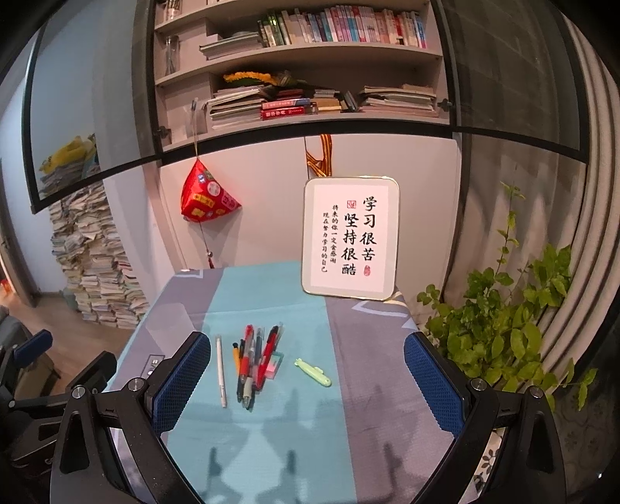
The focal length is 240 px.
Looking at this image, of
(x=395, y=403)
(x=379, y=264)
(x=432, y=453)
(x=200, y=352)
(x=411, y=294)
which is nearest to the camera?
(x=200, y=352)

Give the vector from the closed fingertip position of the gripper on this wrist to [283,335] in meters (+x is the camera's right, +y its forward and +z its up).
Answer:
(-0.044, 0.278, -0.089)

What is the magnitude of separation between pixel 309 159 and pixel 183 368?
697 millimetres

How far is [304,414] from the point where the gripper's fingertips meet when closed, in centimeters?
22.0

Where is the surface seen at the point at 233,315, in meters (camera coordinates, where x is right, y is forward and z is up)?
(-0.153, 0.466, -0.102)

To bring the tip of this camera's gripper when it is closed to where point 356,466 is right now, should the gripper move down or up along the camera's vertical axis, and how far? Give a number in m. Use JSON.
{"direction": "down", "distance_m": 0.201}

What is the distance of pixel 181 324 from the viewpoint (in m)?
0.33

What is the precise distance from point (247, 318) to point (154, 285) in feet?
2.20

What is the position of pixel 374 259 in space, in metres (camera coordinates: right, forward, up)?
(0.129, 0.454, 0.010)

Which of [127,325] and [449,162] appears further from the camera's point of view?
[127,325]

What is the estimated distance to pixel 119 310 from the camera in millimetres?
1085

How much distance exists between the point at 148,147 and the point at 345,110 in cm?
69.8

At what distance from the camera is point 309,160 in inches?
26.63

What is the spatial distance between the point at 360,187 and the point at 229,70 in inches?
27.39

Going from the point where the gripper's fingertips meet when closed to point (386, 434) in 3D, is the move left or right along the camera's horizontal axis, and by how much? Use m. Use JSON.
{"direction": "right", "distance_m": 0.098}

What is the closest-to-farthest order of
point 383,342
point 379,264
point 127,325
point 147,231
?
1. point 383,342
2. point 379,264
3. point 147,231
4. point 127,325

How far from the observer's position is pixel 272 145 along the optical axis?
0.66m

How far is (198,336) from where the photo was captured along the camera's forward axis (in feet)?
0.33

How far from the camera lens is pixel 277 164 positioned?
2.263ft

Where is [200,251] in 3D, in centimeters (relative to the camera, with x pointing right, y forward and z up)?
(-40.9, 84.8, 5.3)

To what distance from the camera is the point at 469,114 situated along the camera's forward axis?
1.840 ft

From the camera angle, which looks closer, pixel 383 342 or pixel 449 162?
pixel 383 342

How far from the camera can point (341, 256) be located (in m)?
0.47

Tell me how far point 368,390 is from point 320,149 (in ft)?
2.12

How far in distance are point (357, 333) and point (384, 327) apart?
0.05 metres

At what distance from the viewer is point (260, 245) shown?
836 millimetres

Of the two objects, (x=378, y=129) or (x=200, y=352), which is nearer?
(x=200, y=352)
